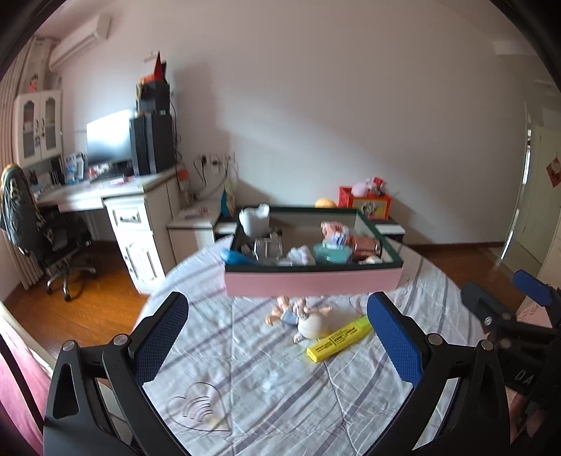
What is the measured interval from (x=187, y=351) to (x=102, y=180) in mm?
1569

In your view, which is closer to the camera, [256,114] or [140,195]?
[140,195]

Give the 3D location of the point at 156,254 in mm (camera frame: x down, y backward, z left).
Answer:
(131, -1077, 672)

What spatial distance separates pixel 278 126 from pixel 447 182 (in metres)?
1.539

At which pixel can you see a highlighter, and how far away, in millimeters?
(339,338), 235 millimeters

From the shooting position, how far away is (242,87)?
1172mm

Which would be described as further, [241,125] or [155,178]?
[241,125]

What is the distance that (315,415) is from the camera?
15.4 cm

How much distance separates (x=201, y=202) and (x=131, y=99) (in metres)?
1.027

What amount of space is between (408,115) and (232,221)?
149.6 centimetres

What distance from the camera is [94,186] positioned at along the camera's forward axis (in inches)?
40.28

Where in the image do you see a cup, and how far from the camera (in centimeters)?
[254,219], 38.5 centimeters

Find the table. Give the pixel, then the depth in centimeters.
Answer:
(280, 393), 18.0 centimeters

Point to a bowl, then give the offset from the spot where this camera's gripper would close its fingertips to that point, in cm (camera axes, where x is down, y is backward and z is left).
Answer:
(331, 252), offset (0.3, -23.5, -9.6)

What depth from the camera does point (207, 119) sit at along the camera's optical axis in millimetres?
1253

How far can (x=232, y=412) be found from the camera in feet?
0.509

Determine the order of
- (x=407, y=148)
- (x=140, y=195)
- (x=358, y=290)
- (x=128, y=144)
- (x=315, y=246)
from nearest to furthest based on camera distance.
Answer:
(x=358, y=290) → (x=315, y=246) → (x=140, y=195) → (x=128, y=144) → (x=407, y=148)

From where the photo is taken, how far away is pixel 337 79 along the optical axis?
1147 millimetres

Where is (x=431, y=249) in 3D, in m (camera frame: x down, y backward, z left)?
(0.179, -1.737, -1.537)

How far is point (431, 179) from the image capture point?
143.5 centimetres

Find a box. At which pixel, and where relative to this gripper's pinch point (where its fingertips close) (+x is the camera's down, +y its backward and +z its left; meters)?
[312,284], offset (0.044, -0.179, -0.054)

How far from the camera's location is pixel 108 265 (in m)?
1.447

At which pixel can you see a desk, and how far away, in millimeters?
(105, 196), 902 millimeters
